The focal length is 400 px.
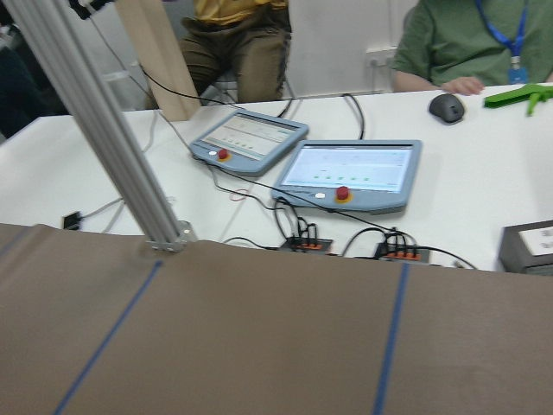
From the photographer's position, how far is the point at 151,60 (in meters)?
1.170

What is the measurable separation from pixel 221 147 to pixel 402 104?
502 mm

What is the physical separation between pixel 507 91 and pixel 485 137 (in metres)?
0.216

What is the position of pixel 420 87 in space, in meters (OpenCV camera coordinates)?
(0.456, -0.375, 1.264)

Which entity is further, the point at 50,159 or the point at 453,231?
the point at 50,159

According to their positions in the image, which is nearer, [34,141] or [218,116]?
[218,116]

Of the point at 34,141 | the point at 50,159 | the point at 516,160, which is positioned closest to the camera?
the point at 516,160

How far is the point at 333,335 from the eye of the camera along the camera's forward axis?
50.6 centimetres

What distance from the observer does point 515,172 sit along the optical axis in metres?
0.796

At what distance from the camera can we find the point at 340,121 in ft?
3.565

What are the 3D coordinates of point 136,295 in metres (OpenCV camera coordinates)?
(-0.221, 0.141, 0.630)

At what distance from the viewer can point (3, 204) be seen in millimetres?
1149

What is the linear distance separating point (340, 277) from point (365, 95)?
74.2cm

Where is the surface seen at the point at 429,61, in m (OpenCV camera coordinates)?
(0.490, -0.464, 1.282)

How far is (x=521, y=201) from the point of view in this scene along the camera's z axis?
29.20 inches

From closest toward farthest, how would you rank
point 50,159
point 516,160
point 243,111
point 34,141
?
point 516,160, point 243,111, point 50,159, point 34,141

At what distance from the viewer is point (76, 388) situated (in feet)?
1.741

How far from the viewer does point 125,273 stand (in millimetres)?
672

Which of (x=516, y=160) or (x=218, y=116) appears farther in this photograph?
(x=218, y=116)

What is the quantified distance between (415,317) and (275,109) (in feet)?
2.800

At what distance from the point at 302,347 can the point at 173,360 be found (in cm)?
17.5

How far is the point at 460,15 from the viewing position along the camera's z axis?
1.177 m

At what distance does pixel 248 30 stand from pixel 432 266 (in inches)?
45.20
